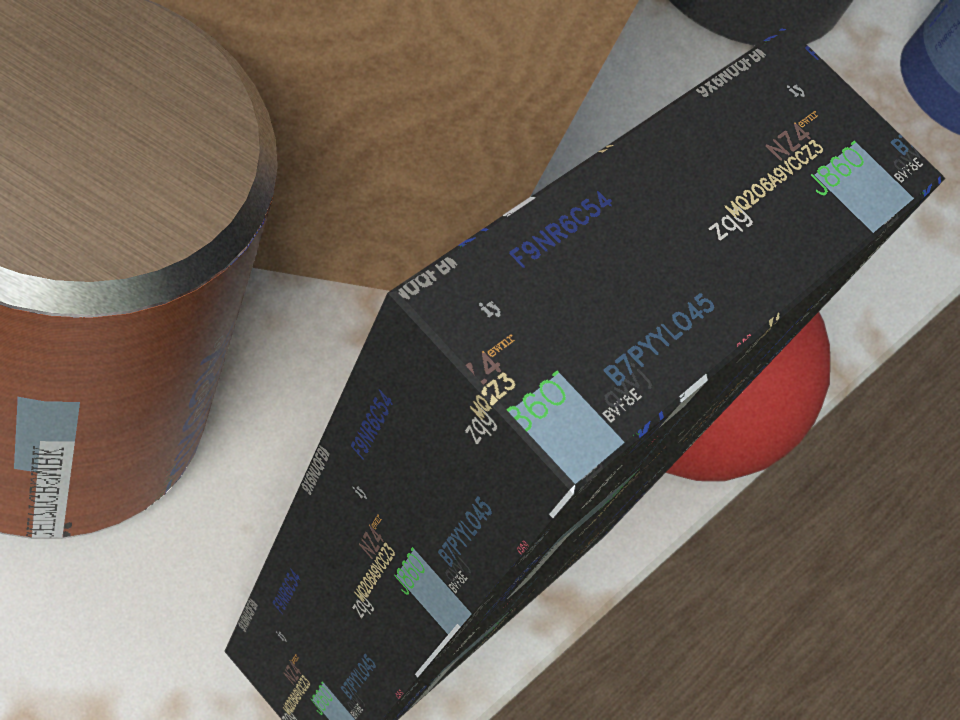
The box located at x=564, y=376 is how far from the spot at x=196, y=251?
roughly 3.3 inches
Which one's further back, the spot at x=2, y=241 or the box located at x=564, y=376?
the spot at x=2, y=241
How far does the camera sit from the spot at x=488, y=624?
roughly 11.8 inches
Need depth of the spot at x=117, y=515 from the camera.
roughly 13.1 inches
